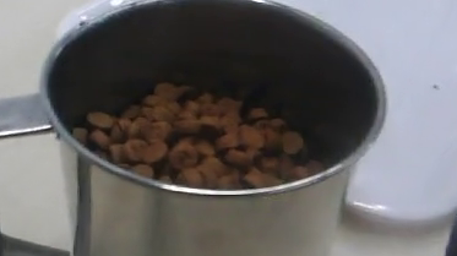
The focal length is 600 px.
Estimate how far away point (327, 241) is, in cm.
15.6
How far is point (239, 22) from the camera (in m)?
0.18
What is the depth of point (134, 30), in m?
0.17
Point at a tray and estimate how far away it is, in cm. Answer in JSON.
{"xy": [452, 15], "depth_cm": 32.9}
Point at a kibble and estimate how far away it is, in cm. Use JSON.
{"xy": [185, 135], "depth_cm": 17.1}
